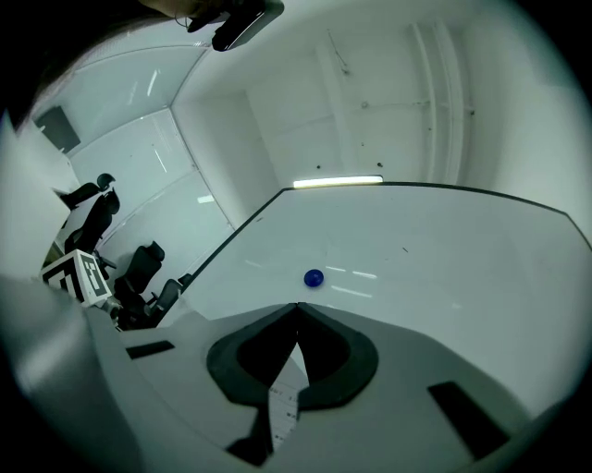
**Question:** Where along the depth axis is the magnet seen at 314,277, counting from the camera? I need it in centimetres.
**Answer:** About 19.7 centimetres from the camera.

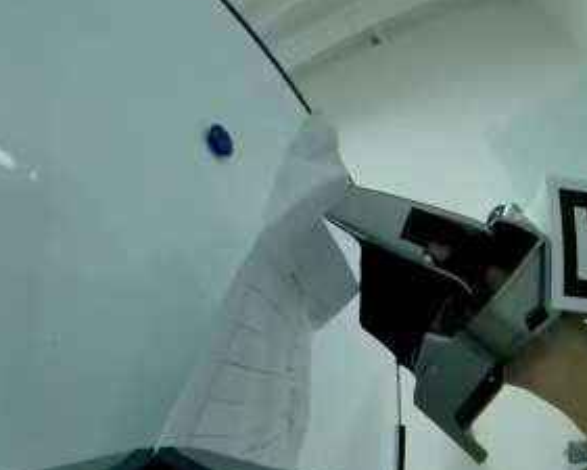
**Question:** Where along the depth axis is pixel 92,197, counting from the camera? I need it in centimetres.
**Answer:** About 13.6 centimetres from the camera.

